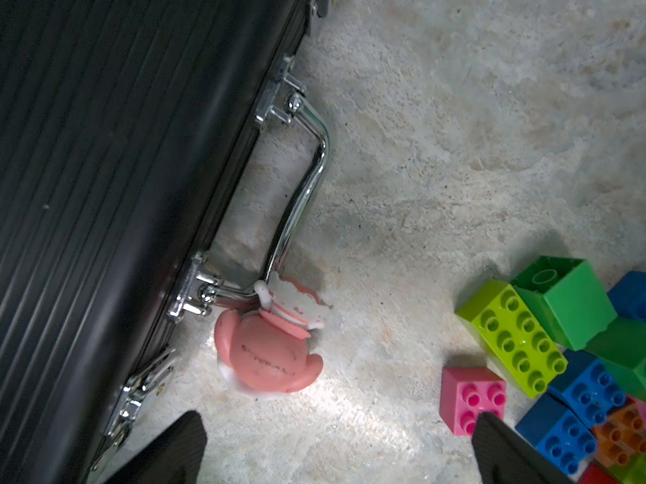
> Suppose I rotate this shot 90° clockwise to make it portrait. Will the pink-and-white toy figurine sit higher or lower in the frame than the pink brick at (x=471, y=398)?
Higher.
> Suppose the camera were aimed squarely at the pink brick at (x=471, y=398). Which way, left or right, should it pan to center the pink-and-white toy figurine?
Left.
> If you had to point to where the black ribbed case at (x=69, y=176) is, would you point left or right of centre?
Left.
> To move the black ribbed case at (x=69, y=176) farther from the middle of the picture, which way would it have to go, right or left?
Left.
